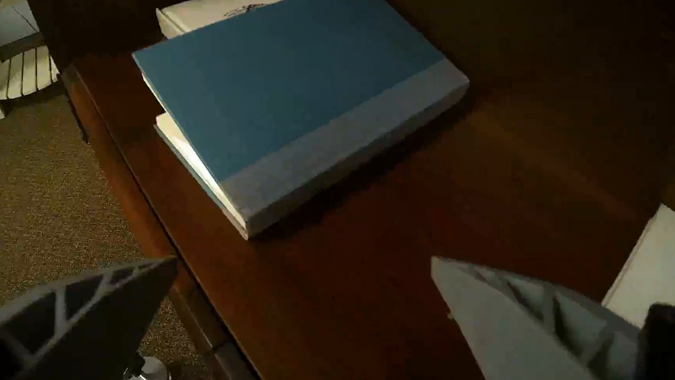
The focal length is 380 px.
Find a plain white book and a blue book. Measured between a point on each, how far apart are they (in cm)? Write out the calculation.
Plain white book: pixel (660, 256), depth: about 20.9 cm
Blue book: pixel (281, 94), depth: about 28.9 cm
Offset in the image plane: about 27.4 cm
Depth offset = 28.9 - 20.9 = 8.0 cm
Distance = sqrt(offset in the image plane^2 + depth offset^2) = sqrt(27.4^2 + 8.0^2) = 28.5 cm
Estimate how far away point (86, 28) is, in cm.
44.9
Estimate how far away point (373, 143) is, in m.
0.29
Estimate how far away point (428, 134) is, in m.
0.33
